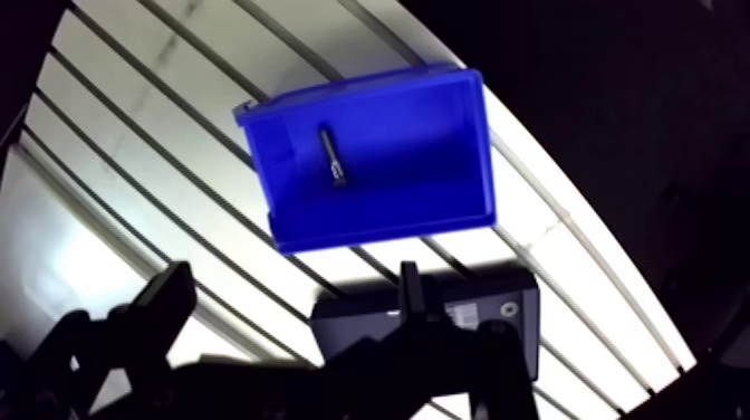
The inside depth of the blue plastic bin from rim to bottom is 70 mm.
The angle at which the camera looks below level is 64°.
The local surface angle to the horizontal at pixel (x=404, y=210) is 83°.
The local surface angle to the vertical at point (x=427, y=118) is 89°.
